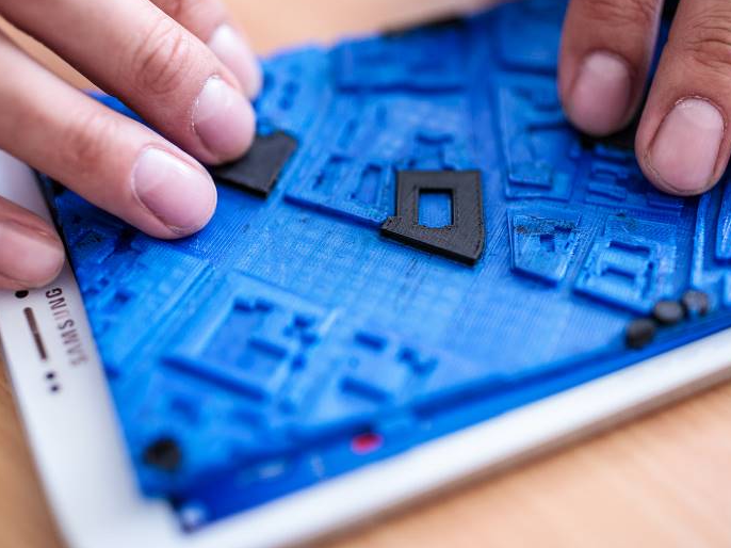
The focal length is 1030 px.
Give me the depth of the black conductive element seen at (461, 214).
a. 7.0in
b. 5.0in
c. 3.5in
Answer: a
I need the width of the black conductive element seen at (461, 214).
a. 1.3in
b. 5.0in
c. 0.7in
d. 2.6in
Answer: c
